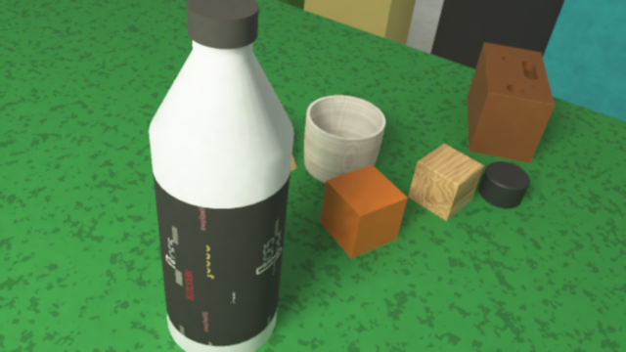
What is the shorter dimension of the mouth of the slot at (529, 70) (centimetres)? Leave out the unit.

1.2

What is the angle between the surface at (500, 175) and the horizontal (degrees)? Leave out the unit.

0

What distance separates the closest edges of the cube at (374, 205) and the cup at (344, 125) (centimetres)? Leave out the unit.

2.3

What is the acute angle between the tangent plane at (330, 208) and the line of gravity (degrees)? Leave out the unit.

0

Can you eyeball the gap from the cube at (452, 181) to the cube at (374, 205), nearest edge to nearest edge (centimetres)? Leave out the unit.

4.0

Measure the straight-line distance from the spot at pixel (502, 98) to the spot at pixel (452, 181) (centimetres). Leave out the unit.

11.0

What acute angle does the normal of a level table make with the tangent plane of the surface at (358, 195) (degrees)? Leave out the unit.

90

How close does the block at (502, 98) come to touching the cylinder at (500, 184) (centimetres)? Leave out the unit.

3.8

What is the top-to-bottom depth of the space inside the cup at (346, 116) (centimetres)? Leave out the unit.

4.5

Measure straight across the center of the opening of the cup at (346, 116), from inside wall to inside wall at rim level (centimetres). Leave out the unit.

6.1

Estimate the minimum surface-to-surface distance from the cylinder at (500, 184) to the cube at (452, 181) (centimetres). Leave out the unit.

1.1

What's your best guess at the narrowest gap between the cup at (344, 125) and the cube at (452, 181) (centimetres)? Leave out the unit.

3.6

